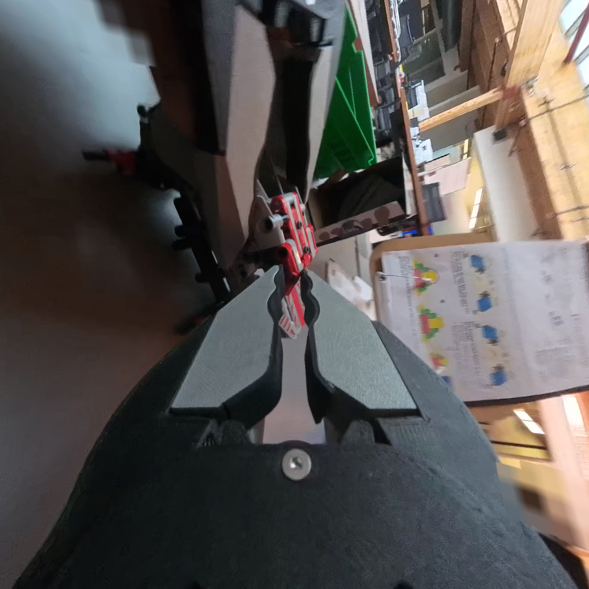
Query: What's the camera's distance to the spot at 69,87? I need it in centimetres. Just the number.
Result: 13.8
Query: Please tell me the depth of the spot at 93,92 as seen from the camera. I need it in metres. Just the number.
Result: 0.149
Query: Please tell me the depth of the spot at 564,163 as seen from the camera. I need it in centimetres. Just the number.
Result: 491.8
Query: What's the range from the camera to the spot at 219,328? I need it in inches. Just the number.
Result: 3.6
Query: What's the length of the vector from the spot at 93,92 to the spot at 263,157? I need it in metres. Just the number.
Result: 0.108
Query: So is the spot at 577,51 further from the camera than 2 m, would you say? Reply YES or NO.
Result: YES
